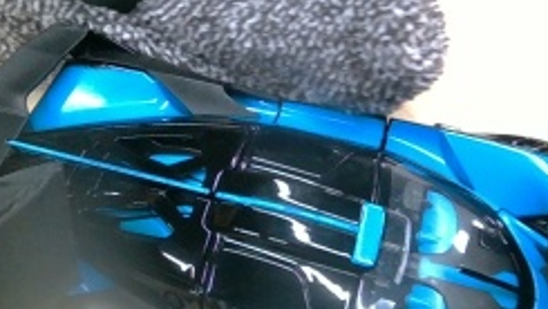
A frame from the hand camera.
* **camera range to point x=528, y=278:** 8.9 cm
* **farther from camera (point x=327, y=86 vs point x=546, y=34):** point x=546, y=34
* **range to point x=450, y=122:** 13.4 cm
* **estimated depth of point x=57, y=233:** 7.8 cm
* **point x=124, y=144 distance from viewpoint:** 10.2 cm
